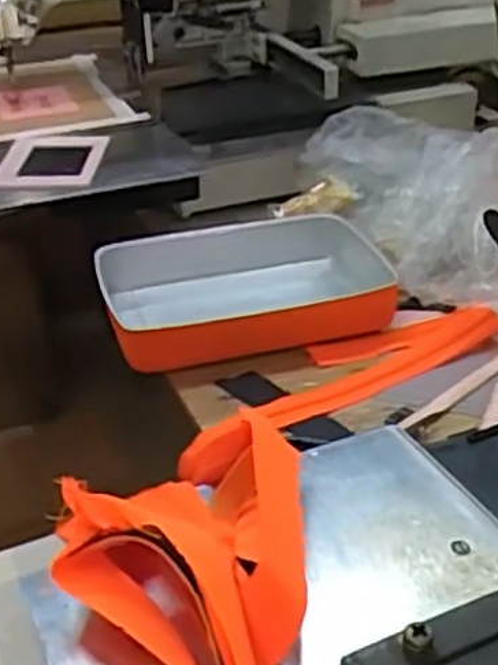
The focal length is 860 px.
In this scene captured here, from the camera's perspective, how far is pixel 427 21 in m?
1.302

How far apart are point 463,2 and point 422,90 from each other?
0.452ft

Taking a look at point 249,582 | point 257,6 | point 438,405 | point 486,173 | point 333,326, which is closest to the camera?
point 249,582

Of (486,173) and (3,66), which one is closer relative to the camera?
(486,173)

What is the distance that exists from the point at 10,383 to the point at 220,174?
2.654 feet

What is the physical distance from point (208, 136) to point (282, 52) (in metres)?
0.181

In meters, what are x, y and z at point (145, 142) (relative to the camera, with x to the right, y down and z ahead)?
(-0.127, -0.233, 1.090)

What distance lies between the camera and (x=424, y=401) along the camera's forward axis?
710mm

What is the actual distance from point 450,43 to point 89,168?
57.2 centimetres

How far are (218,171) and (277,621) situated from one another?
786 mm

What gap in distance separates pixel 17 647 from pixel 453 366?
46.5 centimetres

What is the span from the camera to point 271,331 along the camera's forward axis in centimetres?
76.3

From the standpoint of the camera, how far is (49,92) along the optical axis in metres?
1.181

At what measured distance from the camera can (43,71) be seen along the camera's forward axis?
1250mm

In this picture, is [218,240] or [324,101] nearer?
[218,240]

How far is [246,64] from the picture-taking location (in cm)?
127.2

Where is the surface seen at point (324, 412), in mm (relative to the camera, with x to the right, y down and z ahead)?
(63, 66, 711)

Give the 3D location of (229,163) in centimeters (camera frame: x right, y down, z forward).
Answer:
(-2.4, -20.8, 108.8)

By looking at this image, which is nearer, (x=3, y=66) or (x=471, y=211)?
(x=471, y=211)

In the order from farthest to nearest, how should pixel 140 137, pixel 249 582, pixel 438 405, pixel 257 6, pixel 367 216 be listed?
pixel 257 6 → pixel 140 137 → pixel 367 216 → pixel 438 405 → pixel 249 582

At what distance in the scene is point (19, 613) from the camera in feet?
1.358

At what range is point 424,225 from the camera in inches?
33.21

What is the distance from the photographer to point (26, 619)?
16.16 inches
